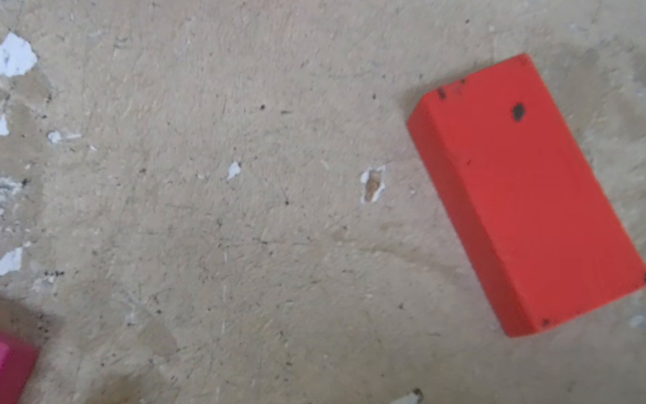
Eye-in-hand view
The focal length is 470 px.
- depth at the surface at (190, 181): 127 millimetres.
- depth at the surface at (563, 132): 126 millimetres.
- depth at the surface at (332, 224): 128 millimetres.
